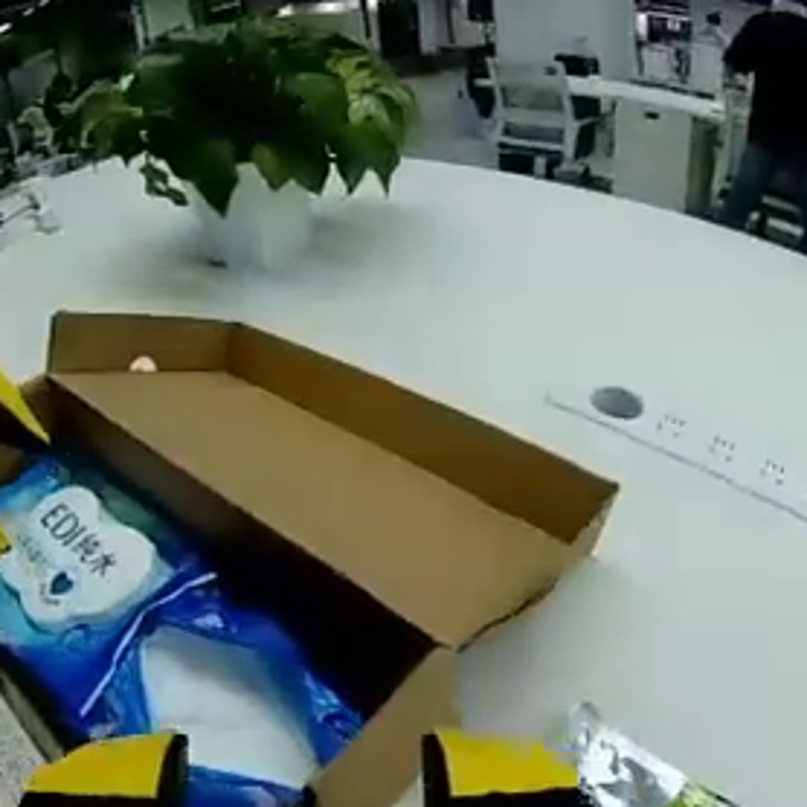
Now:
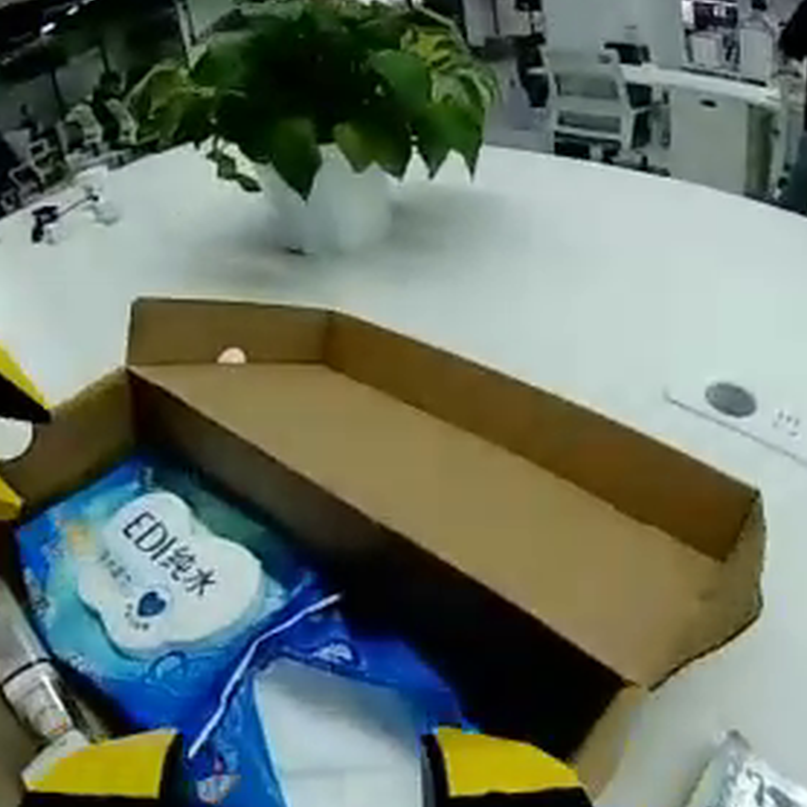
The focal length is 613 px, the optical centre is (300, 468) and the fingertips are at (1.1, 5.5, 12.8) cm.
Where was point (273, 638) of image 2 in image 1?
[158, 609]
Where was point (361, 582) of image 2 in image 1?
[234, 562]
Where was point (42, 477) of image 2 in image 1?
out of view
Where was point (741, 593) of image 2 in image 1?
[559, 567]
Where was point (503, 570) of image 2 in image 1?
[350, 552]
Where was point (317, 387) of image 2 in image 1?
[217, 392]
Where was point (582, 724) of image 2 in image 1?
[394, 679]
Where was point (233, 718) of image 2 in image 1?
[122, 677]
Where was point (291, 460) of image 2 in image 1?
[181, 459]
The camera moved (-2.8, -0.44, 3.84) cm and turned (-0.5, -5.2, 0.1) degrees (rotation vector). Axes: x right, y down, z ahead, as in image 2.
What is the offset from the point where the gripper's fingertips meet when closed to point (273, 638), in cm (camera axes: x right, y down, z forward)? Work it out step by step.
Match in image 1: (158, 609)
Lens distortion: too large to triangulate
Depth ≈ 22.1 cm
Right of the camera ≈ -1.0 cm
Down from the camera ≈ 6.3 cm
Offset = (right, down, depth) − fingertips = (-1.0, 6.3, 22.1) − (1.1, 5.5, 12.8) = (-2.1, 0.8, 9.3) cm
Between the fingers? no
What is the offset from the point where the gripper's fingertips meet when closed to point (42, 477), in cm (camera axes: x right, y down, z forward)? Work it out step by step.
Match in image 1: out of view, so can't triangulate
Depth ≈ 31.4 cm
Right of the camera ≈ -14.1 cm
Down from the camera ≈ 0.5 cm
Offset = (right, down, depth) − fingertips = (-14.1, 0.5, 31.4) − (1.1, 5.5, 12.8) = (-15.2, -5.0, 18.6) cm
Between the fingers? no
